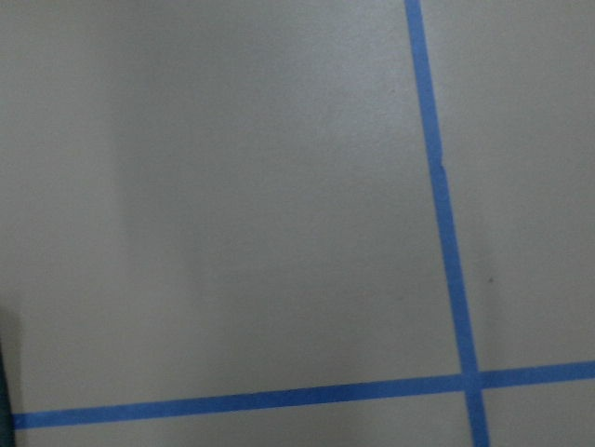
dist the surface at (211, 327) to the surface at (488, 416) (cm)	17.3
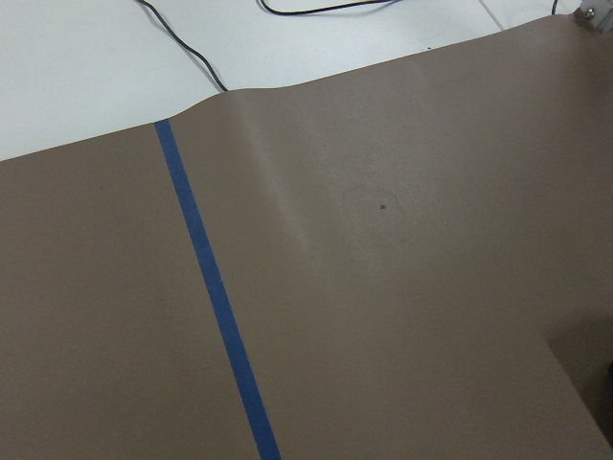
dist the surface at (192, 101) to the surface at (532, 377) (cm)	38.8
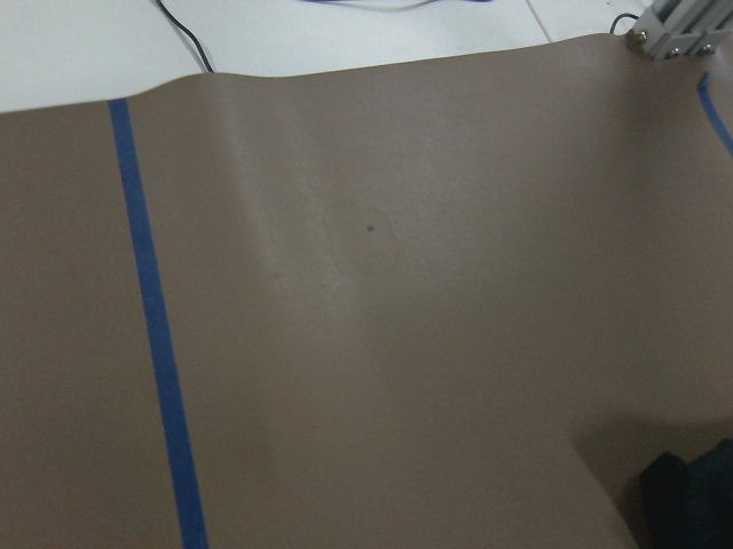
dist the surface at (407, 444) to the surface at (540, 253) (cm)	13.9
